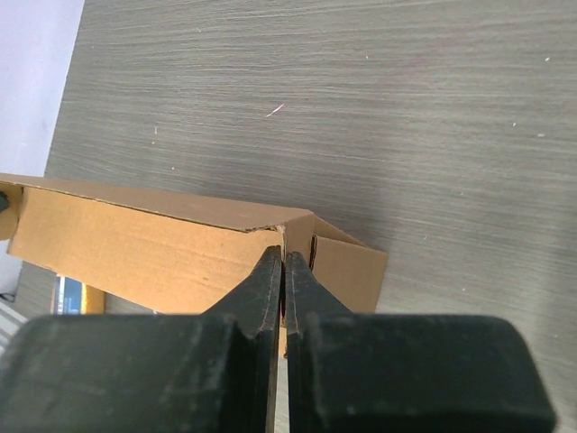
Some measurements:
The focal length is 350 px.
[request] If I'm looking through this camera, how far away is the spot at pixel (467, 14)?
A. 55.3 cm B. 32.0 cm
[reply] B
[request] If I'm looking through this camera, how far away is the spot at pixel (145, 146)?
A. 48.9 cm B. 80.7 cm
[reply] A
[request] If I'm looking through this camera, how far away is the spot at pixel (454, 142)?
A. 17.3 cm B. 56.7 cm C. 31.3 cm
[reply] C
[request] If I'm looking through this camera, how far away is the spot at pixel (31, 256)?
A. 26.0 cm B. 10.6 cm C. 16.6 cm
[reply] A
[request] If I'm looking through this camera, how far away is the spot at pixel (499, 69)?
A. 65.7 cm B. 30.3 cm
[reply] B
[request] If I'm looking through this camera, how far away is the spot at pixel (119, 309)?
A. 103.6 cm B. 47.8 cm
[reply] B
